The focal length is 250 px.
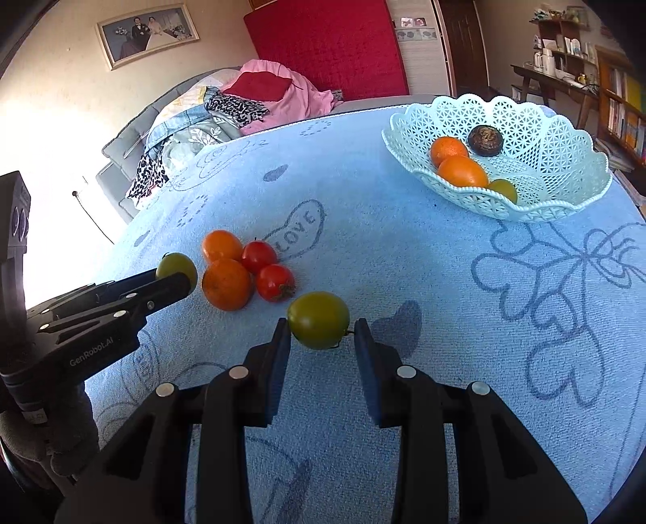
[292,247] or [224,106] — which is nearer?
[292,247]

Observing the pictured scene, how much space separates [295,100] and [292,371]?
71.80 inches

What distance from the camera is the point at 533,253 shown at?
130 mm

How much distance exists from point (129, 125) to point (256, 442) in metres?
1.965

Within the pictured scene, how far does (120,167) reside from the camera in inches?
46.31

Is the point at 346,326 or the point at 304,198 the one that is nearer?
the point at 346,326

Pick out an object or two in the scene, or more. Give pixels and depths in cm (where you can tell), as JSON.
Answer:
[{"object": "pale lattice basket", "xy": [565, 141]}, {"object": "dark round fruit", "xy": [485, 139], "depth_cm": 19.2}, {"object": "greenish fruit", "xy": [504, 190], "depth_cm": 14.1}]

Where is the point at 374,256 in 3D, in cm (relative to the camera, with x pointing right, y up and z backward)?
(3.9, 0.6, -17.7)

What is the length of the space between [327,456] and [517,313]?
0.135m

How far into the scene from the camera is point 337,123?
393mm

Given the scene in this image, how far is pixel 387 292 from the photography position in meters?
0.155

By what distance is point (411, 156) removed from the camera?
8.15 inches

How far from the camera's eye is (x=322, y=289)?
172 millimetres

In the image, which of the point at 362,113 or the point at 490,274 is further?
the point at 362,113

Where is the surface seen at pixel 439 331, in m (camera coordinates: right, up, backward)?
(0.069, -0.039, -0.127)

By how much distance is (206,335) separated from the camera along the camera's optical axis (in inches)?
6.87

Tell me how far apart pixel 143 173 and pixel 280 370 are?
5.615ft

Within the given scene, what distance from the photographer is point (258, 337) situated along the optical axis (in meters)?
0.161
